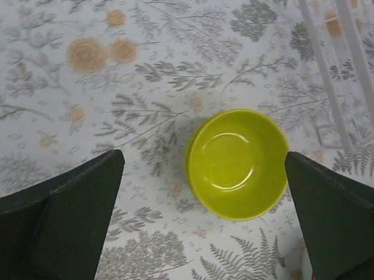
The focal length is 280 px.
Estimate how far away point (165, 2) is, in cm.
34.1
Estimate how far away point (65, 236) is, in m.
0.091
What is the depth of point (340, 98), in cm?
42.8
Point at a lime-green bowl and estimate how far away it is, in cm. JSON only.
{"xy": [236, 164], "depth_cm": 32.8}
